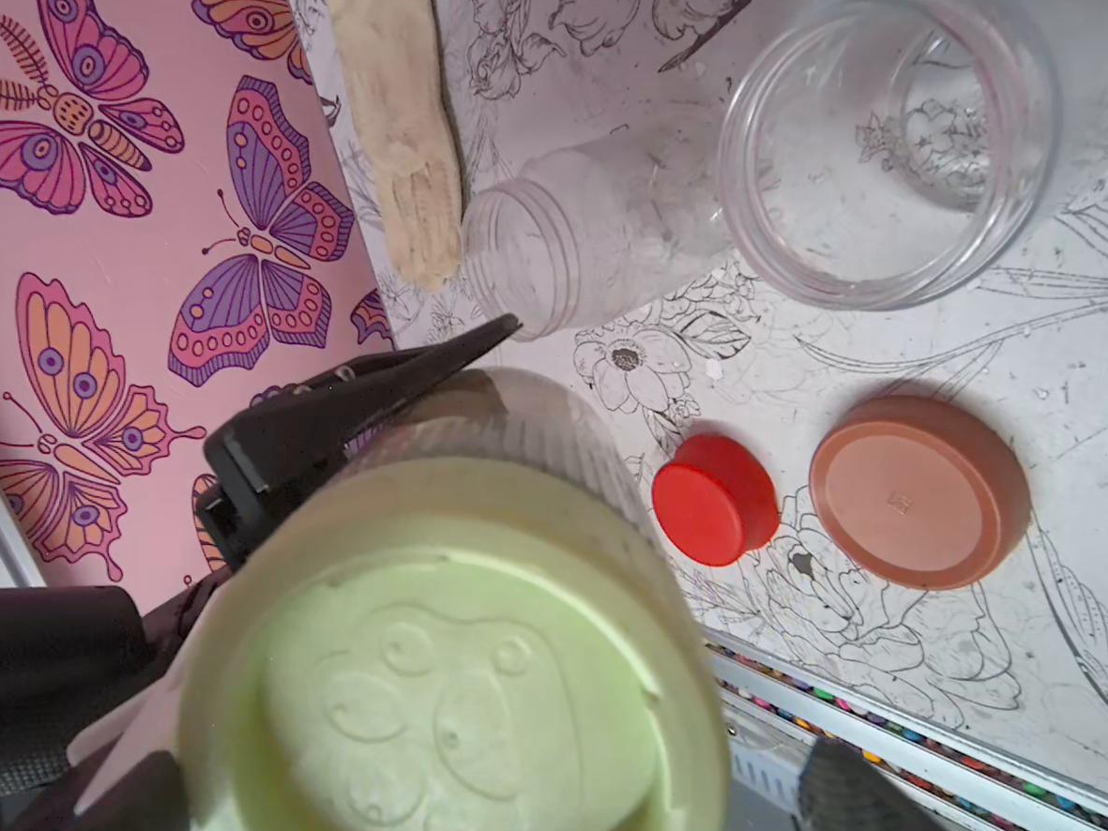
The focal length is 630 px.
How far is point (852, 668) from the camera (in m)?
0.361
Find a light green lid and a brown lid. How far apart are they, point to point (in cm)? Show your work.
Light green lid: pixel (456, 745), depth: about 8.8 cm
Brown lid: pixel (918, 487), depth: about 27.5 cm
Offset in the image plane: about 19.1 cm
Depth offset = 27.5 - 8.8 = 18.7 cm
Straight-line distance = sqrt(offset in the image plane^2 + depth offset^2) = sqrt(19.1^2 + 18.7^2) = 26.7 cm
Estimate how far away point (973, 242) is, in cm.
15.5
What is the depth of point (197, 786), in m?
0.087
